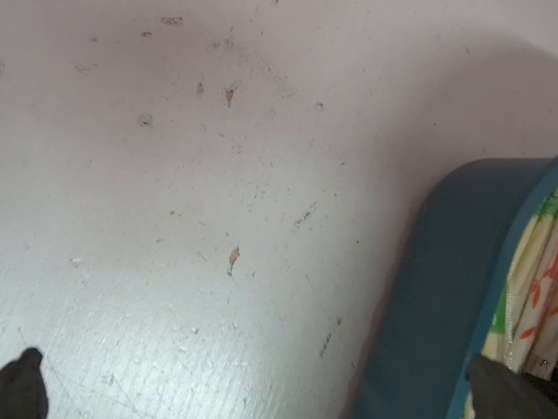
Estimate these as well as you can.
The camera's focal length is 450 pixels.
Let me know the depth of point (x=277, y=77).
179 mm
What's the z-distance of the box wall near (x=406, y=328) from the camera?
186 mm
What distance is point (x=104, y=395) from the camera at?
179 mm
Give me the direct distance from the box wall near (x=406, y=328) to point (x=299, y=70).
104 mm
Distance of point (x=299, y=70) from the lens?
181 mm
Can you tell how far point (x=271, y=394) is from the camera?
201 mm
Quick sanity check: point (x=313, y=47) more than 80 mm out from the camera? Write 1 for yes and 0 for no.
1
